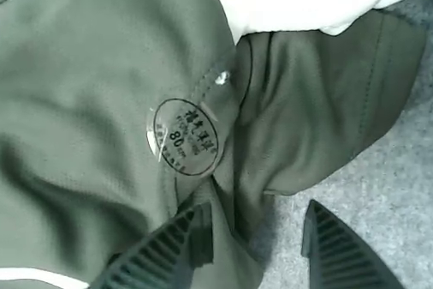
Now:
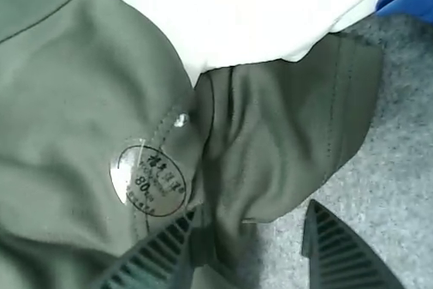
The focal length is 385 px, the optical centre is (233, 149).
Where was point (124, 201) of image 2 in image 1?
[156, 156]
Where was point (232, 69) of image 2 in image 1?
[272, 34]
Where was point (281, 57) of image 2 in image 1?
[320, 28]
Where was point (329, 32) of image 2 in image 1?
[373, 7]
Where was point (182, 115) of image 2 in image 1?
[224, 73]
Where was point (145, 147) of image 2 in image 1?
[184, 101]
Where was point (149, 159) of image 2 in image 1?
[186, 114]
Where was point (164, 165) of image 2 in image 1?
[200, 123]
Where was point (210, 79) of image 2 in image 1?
[249, 42]
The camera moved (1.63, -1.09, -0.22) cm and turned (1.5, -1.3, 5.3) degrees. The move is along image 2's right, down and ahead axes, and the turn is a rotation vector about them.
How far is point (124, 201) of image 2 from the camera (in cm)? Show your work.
Same point in image 1: (156, 156)
Lens distortion: small
Corrected for the turn = (156, 156) rotated by (-1.5, 1.3, -5.3) degrees = (166, 173)
Disparity in x = 166 - 124 = 42 px
Pixels from centre = 166 - 233 = -67 px
Depth = (focal length · move right - pixels from centre · move ahead) / disparity = (385 · 1.63 - (-67) · (-0.22)) / 42 = (627.55 - 14.74) / 42 = 612.81 / 42 = 14.6 cm
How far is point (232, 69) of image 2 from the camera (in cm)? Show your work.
Same point in image 1: (272, 34)
Lens distortion: small
Corrected for the turn = (272, 34) rotated by (-1.5, 1.3, -5.3) degrees = (270, 41)
Disparity in x = 270 - 232 = 38 px
Pixels from centre = 270 - 233 = 37 px
Depth = (focal length · move right - pixels from centre · move ahead) / disparity = (385 · 1.63 - 37 · (-0.22)) / 38 = (627.55 - (-8.14)) / 38 = 635.69 / 38 = 16.7 cm
